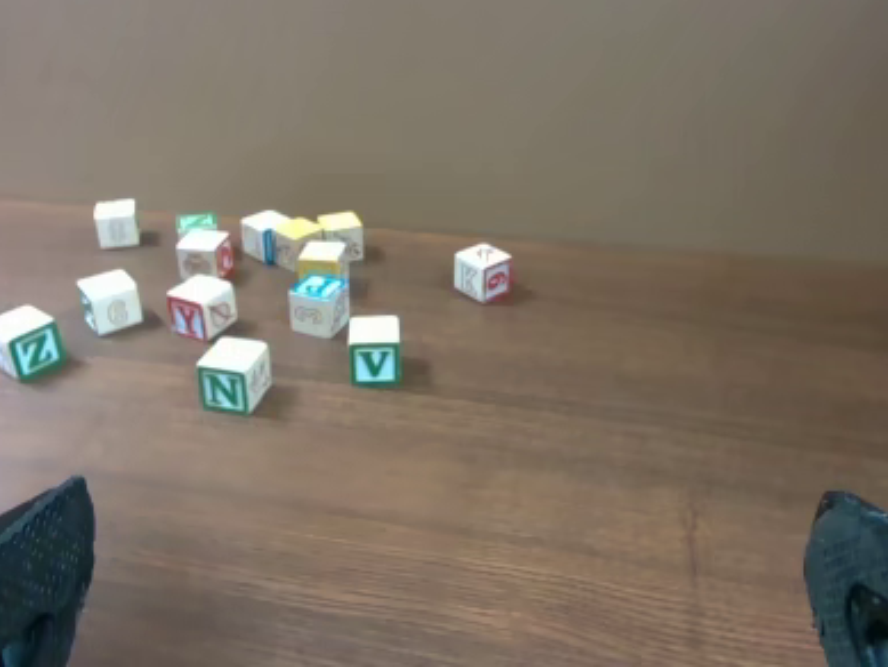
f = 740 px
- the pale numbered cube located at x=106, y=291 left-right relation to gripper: left
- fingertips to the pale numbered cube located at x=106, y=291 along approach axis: 35.4 centimetres
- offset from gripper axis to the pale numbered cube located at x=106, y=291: 22.8 centimetres to the left, 15.0 centimetres down
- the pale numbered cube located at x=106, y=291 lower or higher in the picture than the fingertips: higher
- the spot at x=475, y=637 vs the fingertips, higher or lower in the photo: lower
